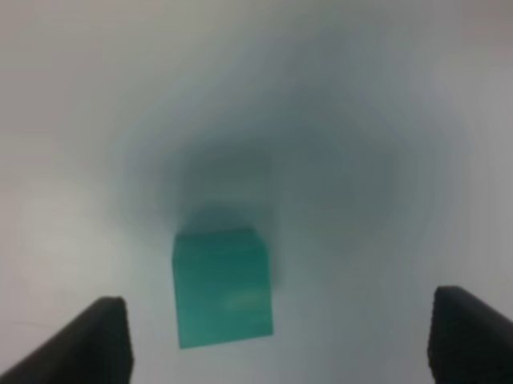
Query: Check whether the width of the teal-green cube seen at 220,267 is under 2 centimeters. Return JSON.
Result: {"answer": false}
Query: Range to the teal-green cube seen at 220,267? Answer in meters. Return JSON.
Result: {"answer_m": 0.198}
